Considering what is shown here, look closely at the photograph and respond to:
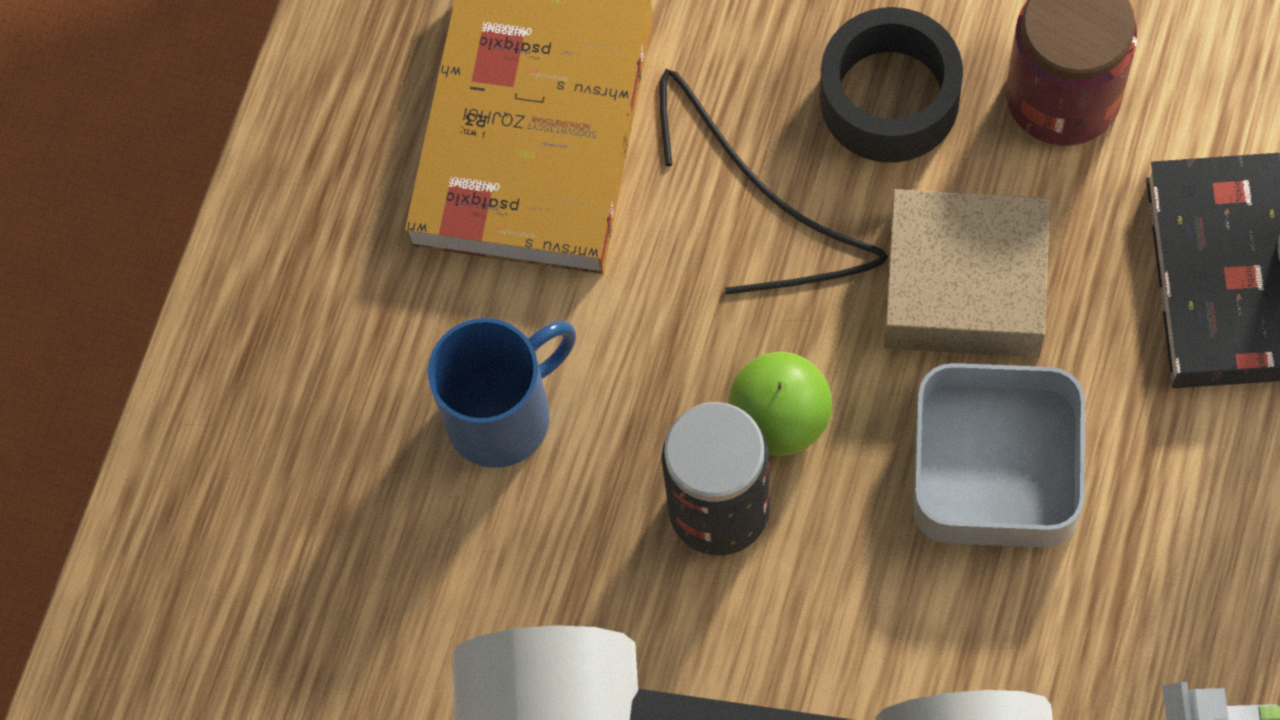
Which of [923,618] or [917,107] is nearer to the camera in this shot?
[923,618]

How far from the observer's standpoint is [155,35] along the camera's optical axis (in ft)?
10.49

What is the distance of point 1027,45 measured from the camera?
2021mm

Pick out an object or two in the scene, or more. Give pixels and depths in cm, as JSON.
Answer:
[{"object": "mug", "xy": [494, 384], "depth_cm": 207.8}, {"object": "tray", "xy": [999, 455], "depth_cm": 204.2}]

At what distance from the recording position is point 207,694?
201.6cm

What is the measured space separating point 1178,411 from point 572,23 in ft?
1.72

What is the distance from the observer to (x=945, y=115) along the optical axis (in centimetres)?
208.6

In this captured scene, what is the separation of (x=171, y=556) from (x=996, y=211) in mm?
632

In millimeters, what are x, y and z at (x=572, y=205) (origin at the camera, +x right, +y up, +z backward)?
(-49, 111, -2091)

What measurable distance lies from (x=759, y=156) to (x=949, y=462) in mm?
272

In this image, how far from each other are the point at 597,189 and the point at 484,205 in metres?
0.08

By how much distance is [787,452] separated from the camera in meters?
2.02

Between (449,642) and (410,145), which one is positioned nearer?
(449,642)

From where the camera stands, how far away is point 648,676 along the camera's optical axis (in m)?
2.00

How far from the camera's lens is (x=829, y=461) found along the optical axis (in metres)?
2.05

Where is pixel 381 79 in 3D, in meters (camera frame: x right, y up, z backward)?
(-0.193, 0.209, -2.168)

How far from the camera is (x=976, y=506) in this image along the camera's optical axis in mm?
2031
